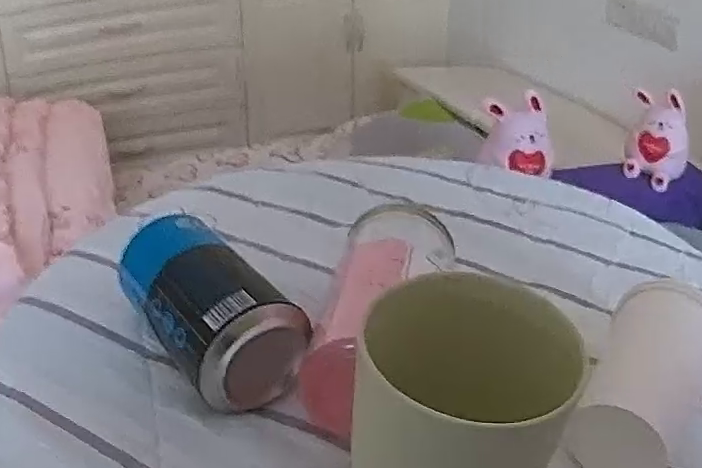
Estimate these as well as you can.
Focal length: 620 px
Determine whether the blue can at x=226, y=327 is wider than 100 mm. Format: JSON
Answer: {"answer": false}
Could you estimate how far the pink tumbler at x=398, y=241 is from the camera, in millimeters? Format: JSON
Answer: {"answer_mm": 320}
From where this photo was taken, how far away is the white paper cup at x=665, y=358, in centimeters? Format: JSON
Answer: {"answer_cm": 24.7}
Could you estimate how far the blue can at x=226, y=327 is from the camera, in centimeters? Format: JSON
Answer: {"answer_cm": 27.9}
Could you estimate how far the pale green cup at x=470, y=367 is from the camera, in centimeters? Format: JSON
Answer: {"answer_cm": 23.0}
